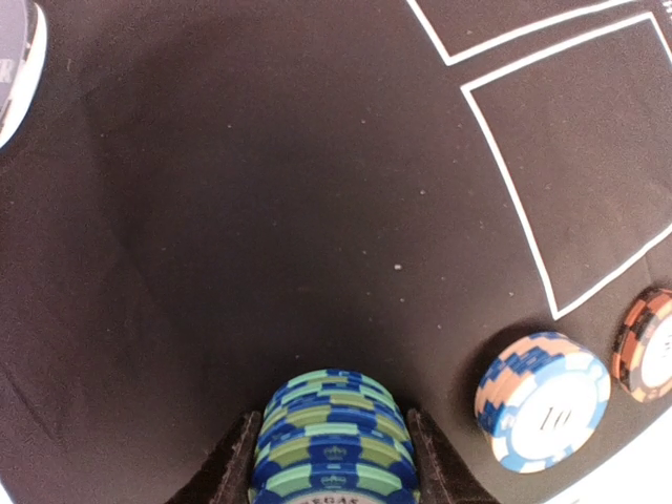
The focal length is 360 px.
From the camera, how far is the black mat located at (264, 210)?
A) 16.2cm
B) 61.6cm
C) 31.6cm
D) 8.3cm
D
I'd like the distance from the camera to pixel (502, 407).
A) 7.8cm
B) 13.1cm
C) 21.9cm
A
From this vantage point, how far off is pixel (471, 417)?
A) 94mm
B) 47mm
A
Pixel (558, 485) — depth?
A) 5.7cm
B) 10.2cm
B
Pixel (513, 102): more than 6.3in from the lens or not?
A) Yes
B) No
B
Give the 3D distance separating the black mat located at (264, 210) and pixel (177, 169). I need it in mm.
24mm
